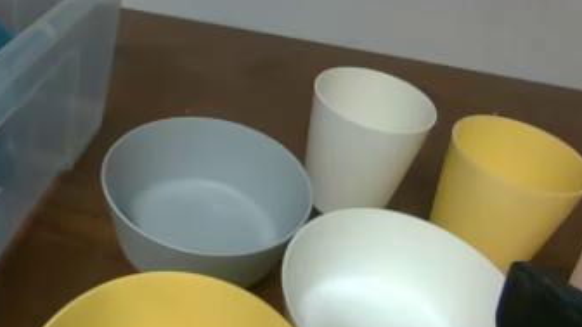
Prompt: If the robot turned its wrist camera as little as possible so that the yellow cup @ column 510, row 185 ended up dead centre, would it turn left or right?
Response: right

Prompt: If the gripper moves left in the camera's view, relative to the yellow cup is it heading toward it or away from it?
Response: away from it

